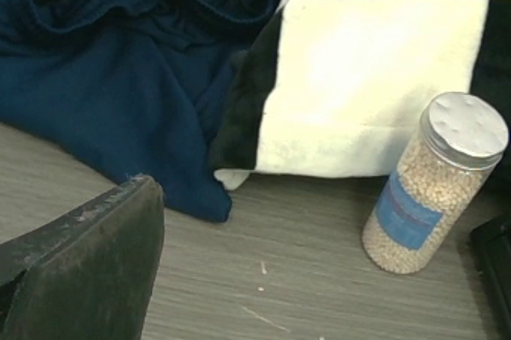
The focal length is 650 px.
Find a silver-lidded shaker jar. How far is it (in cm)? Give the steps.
Location: (434, 182)
Endpoints: (397, 166), (469, 203)
Size in pixels = √((469 - 397)² + (203 - 166)²) = 81 px
True size ≈ 5.5 cm
Depth = focal length · true size / size in pixels = 650 · 5.5 / 81 = 44.1 cm
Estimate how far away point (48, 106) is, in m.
0.51
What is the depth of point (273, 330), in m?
0.45
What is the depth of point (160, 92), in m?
0.55
